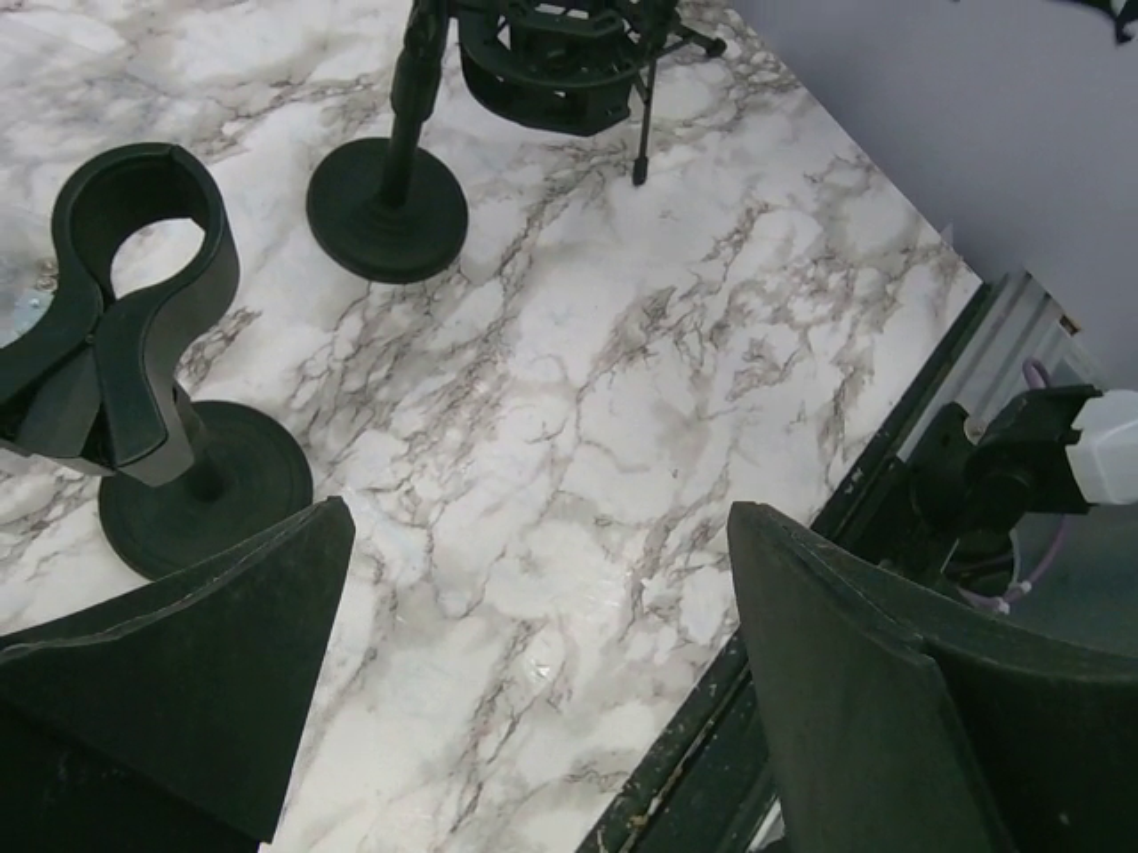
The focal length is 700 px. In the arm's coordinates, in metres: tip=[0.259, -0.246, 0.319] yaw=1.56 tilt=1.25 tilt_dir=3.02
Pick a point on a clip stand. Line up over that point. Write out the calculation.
Clip stand: at (388, 217)
Going straight down, the gripper lands at: (395, 631)
Error right in the picture: about -0.032 m
Error up in the picture: about 0.269 m
Picture right, in the arm's axes = (cos(yaw), sin(yaw)) = (cos(1.56), sin(1.56)) = (0.011, 1.000)
Picture up, in the arm's axes = (-sin(yaw), cos(yaw)) = (-1.000, 0.011)
Move = error right * picture right + error up * picture up = -0.032 * (0.011, 1.000) + 0.269 * (-1.000, 0.011) = (-0.269, -0.029) m
Goal = tip + move = (0.259, -0.246) + (-0.269, -0.029) = (-0.010, -0.275) m
Distance to move = sqrt((-0.269)^2 + (-0.029)^2) = 0.271 m
Lined up already (within 0.02 m)? 0.271 >= 0.02, so no
